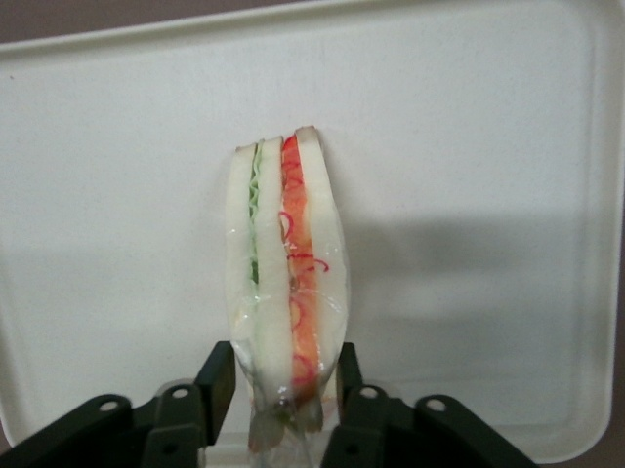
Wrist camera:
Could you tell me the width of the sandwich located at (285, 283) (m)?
approx. 0.05 m
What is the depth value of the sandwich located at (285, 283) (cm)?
approx. 14 cm
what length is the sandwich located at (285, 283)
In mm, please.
approx. 127 mm
